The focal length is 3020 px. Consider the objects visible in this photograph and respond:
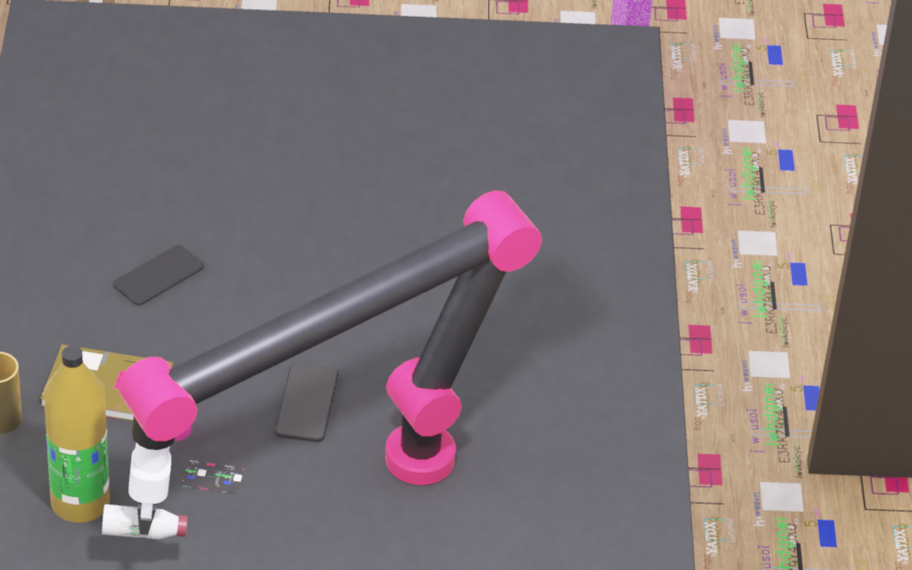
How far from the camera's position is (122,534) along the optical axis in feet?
14.33

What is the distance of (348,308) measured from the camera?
4.27 m

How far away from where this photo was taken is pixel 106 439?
4.43 m

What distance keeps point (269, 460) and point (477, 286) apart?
0.47 m

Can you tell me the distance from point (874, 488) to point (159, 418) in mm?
2024

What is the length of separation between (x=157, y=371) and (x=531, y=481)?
0.69 m

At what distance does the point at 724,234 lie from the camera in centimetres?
630.1

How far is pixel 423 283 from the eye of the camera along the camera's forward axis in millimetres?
4309

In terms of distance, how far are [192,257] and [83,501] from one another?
59.4cm

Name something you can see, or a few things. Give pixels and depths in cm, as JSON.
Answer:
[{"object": "card", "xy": [212, 477], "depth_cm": 457.3}]

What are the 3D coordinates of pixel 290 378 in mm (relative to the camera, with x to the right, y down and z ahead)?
(-259, 147, 4724)

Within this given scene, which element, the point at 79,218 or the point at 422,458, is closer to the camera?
the point at 422,458

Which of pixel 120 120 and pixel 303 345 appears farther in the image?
pixel 120 120

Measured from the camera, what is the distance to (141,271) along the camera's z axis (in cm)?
488.6

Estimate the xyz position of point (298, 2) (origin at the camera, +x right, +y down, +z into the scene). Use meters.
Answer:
(-0.354, -0.637, 6.802)

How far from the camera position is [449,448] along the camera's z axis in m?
4.59

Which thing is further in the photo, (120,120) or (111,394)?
(120,120)

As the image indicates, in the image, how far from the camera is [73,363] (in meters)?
4.31
